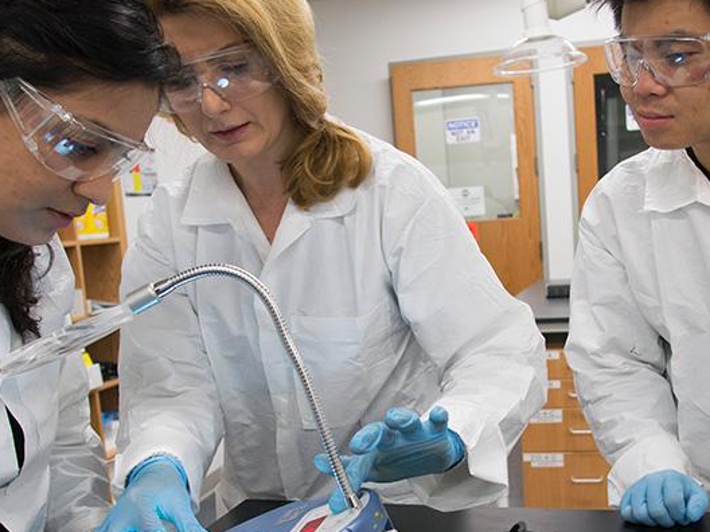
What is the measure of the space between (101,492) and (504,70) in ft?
6.33

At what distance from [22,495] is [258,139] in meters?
0.64

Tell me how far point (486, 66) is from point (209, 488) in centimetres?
351

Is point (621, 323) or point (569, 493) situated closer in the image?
point (621, 323)

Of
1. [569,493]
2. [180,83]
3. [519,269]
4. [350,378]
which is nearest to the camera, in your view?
[180,83]

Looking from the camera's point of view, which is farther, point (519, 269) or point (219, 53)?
point (519, 269)

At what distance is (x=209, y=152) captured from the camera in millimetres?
1442

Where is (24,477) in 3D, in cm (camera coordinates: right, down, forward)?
(-47, 30, 111)

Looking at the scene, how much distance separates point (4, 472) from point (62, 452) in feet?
1.03

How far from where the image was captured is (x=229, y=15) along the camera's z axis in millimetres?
1200

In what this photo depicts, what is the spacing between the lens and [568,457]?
2985 millimetres

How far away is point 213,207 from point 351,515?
753mm

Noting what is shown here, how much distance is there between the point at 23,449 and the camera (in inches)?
42.8

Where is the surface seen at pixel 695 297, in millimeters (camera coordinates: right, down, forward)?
(603, 56, 1403)

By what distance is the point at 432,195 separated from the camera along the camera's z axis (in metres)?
1.38

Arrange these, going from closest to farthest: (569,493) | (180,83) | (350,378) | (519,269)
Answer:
(180,83) < (350,378) < (569,493) < (519,269)

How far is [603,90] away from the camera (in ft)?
17.9

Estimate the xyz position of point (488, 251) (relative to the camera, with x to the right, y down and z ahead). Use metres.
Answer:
(0.97, -0.10, 5.75)

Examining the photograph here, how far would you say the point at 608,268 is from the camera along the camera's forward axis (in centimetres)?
151

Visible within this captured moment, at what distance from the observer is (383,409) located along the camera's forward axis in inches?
56.4

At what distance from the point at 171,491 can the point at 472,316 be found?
55 centimetres

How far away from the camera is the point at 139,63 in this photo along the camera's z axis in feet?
3.01
